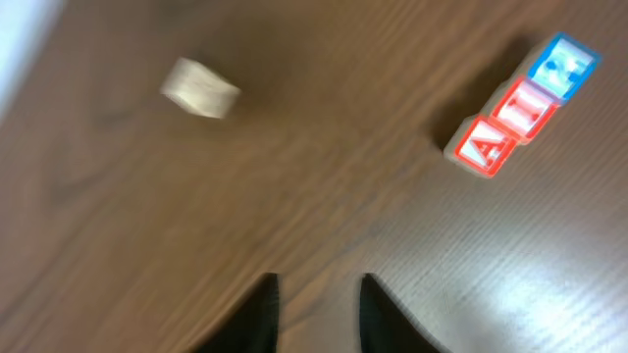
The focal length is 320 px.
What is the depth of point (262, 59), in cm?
25.5
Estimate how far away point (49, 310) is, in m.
0.31
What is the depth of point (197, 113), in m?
0.27
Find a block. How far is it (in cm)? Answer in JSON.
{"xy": [194, 87], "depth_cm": 23.4}
